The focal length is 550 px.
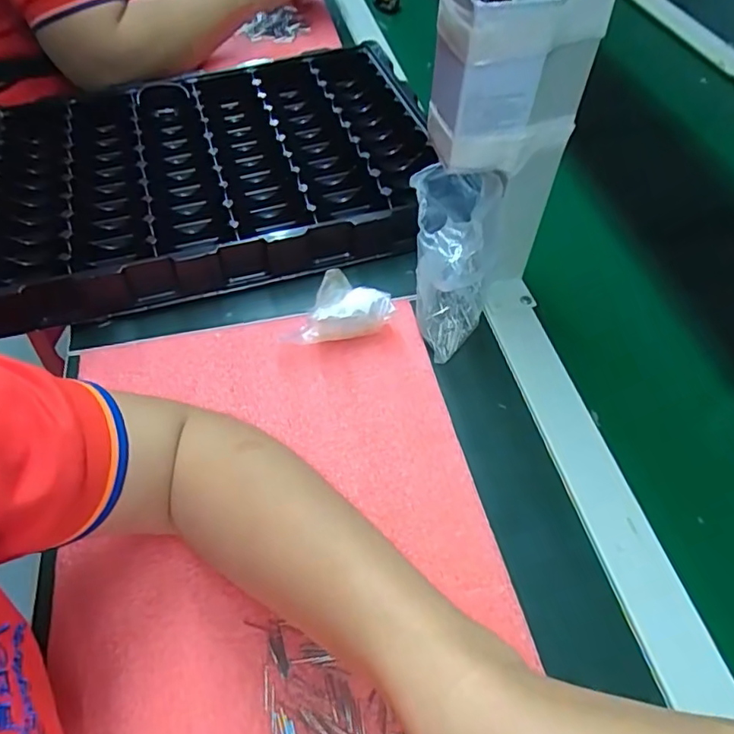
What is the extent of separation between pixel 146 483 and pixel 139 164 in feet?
1.25

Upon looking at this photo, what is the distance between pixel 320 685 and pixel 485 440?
200 millimetres

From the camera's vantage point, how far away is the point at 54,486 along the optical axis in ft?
0.72

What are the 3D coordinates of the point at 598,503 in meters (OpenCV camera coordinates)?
(0.154, 0.091, 0.375)

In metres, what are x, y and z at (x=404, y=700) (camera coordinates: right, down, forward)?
(0.012, 0.109, 0.180)

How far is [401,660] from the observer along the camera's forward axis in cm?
18.6

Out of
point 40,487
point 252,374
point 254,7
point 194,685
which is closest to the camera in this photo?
point 40,487

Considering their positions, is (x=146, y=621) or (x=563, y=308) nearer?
(x=146, y=621)

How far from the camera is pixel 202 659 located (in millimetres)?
307

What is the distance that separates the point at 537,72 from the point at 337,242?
8.11 inches

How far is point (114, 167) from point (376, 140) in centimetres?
28.8

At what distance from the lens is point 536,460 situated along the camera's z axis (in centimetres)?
39.6

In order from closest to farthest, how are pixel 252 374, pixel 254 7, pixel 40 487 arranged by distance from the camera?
pixel 40 487 < pixel 252 374 < pixel 254 7

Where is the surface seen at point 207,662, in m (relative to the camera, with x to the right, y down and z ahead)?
(-0.091, 0.168, 0.306)

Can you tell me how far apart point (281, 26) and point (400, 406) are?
628 millimetres

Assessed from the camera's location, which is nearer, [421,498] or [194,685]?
[194,685]

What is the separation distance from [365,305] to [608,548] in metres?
0.23

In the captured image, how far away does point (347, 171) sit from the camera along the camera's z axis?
563 millimetres

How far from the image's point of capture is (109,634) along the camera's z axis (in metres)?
0.31

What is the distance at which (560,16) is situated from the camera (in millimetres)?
324

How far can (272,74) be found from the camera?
2.153 ft

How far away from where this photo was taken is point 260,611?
323 millimetres

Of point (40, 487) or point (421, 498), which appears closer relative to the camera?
point (40, 487)
